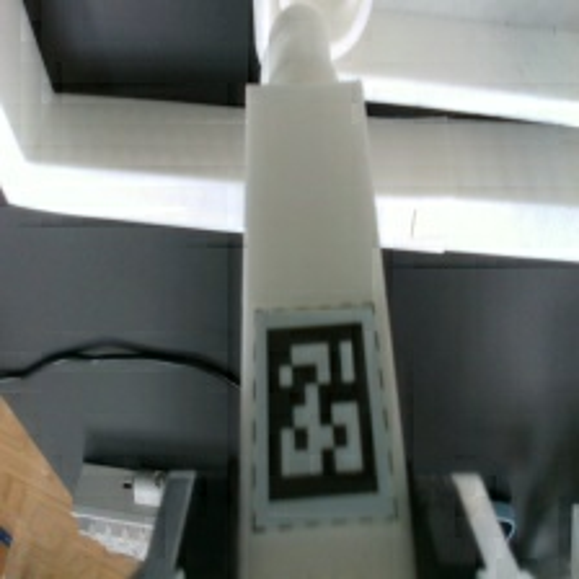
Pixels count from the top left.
I need to know: is point (213, 466) over 20 cm from the camera?
Answer: Yes
I need to know: is point (21, 492) over 110 cm from the camera?
Answer: Yes
I need to know: is point (151, 177) over 30 cm from the camera?
Answer: No
